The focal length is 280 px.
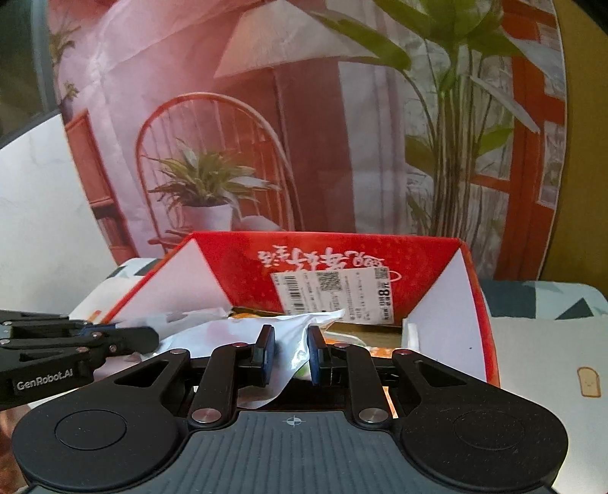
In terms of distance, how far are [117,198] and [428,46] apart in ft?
2.736

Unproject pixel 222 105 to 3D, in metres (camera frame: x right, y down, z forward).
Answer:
(-0.127, -0.298, 0.458)

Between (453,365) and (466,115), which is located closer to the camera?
(453,365)

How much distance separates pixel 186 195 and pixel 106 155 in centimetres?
30.3

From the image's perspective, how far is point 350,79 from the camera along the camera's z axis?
0.365 m

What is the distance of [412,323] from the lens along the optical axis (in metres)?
0.270

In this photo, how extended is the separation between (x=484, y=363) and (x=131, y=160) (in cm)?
77.5

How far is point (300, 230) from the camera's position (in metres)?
0.578

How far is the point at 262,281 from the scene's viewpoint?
0.334 meters

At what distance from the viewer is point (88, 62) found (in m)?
0.455

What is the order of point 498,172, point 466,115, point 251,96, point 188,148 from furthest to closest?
point 188,148 > point 251,96 > point 498,172 > point 466,115

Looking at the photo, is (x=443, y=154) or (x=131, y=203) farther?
(x=131, y=203)

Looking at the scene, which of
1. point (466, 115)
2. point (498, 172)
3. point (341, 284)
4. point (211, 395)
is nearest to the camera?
point (211, 395)

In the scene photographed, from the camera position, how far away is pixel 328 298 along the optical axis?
0.313m

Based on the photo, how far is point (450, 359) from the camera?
6.76 inches

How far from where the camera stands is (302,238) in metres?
0.285

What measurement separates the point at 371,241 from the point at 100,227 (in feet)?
3.030

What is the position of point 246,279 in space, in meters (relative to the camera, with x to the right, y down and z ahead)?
(-0.053, 0.017, 0.343)

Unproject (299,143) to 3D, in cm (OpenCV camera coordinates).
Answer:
(1.5, -21.3, 46.1)

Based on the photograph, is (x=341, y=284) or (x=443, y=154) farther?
(x=443, y=154)

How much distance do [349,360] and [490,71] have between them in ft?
1.514

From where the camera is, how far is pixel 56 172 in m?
0.772

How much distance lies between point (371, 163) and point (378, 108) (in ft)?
0.315
